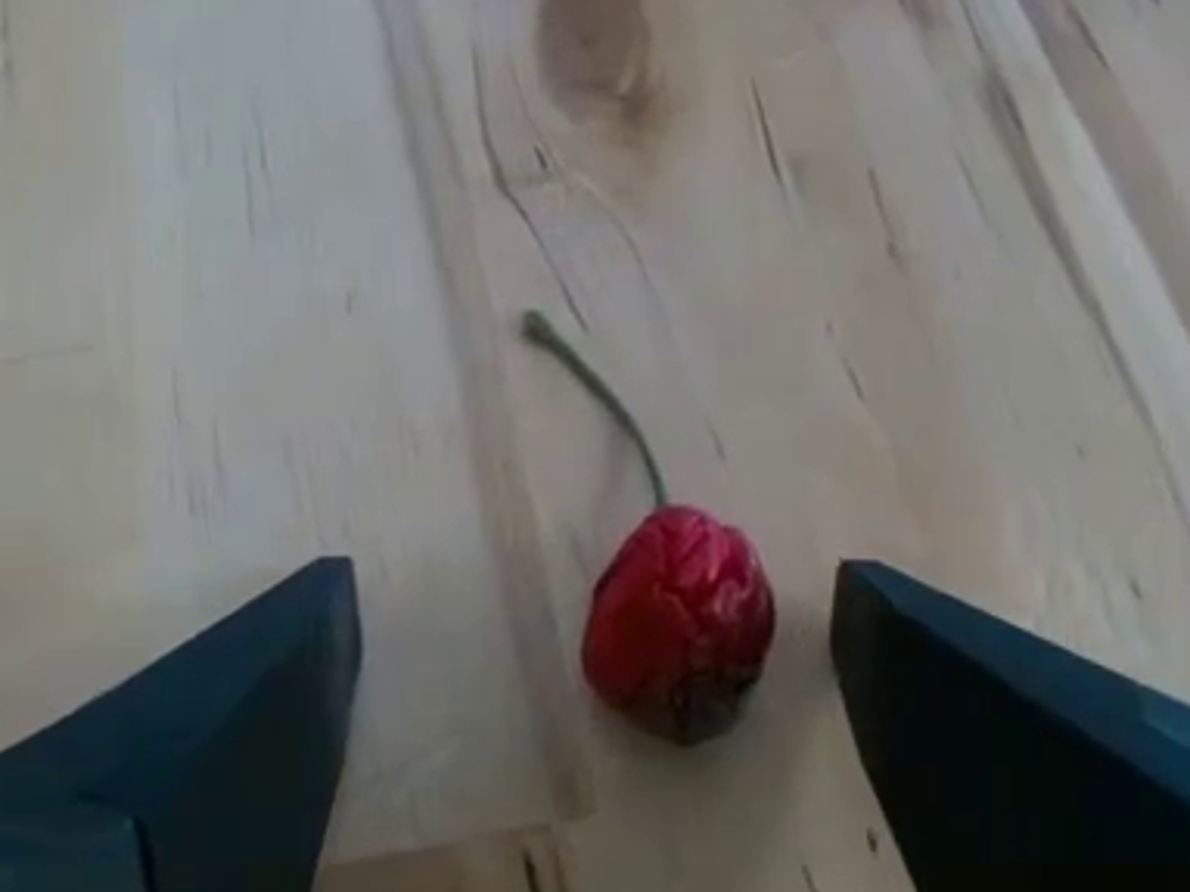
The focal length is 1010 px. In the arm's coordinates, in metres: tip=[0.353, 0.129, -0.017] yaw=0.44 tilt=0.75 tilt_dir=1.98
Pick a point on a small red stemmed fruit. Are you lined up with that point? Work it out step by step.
Small red stemmed fruit: at (685, 610)
Going straight down, the gripper lands at: (601, 604)
Error right in the image ≈ 0.006 m
Error up in the image ≈ -0.003 m
Image right, in the arm's axes = (cos(yaw), sin(yaw)) = (cos(0.44), sin(0.44)) = (0.905, 0.426)
Image up, in the arm's axes = (-sin(yaw), cos(yaw)) = (-0.426, 0.905)
Move = error right × image right + error up × image up = 0.006 × (0.905, 0.426) + (-0.003) × (-0.426, 0.905) = (0.007, 0.000) m
New position = tip + move = (0.353, 0.129) + (0.007, 0.000) = (0.360, 0.129) m
Distance to move = √(0.007² + 0.000²) = 0.007 m
Lined up (within 0.02 m)? 0.007 < 0.02, so yes
